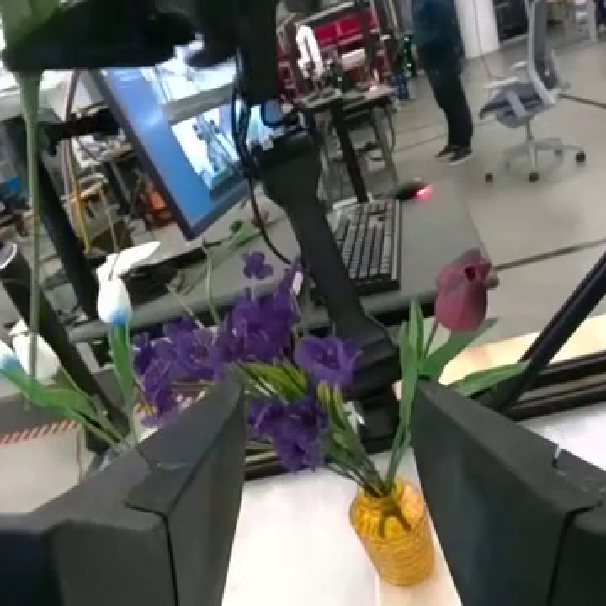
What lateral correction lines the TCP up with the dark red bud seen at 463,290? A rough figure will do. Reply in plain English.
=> 11 cm to the right, approximately.
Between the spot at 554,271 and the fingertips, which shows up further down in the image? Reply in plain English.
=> The fingertips are further down in the image.
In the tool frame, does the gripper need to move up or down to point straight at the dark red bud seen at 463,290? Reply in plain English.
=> The gripper should go down.
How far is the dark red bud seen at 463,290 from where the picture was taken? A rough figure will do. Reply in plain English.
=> 35 cm or so.
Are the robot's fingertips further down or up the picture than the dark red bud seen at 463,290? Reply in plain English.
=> The robot's fingertips are further down in the picture.
